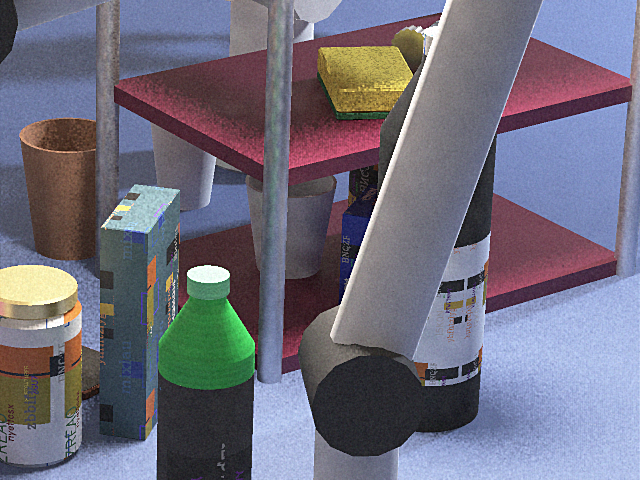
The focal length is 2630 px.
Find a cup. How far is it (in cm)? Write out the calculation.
Location: (61, 186)
Endpoints: (57, 259), (58, 118)
Apparent size = sqrt((58 - 57)^2 + (259 - 118)^2) = 141 px
True size ≈ 12.7 cm
Distance = focal length * true size / apparent size = 2630 * 12.7 / 141 = 236.9 cm
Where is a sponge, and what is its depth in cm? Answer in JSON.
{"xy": [362, 80], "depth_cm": 216.1}
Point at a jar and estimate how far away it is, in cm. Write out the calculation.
Location: (39, 366)
Endpoints: (40, 466), (41, 266)
Apparent size = sqrt((41 - 40)^2 + (466 - 266)^2) = 200 px
True size ≈ 14.8 cm
Distance = focal length * true size / apparent size = 2630 * 14.8 / 200 = 194.6 cm
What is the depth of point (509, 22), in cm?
165.6
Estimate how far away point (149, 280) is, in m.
1.956
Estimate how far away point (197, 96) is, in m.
2.190
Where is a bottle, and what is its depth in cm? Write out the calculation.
Location: (205, 386)
Endpoints: (158, 372), (254, 374)
Apparent size = sqrt((254 - 158)^2 + (374 - 372)^2) = 96 px
True size ≈ 6.8 cm
Distance = focal length * true size / apparent size = 2630 * 6.8 / 96 = 186.3 cm
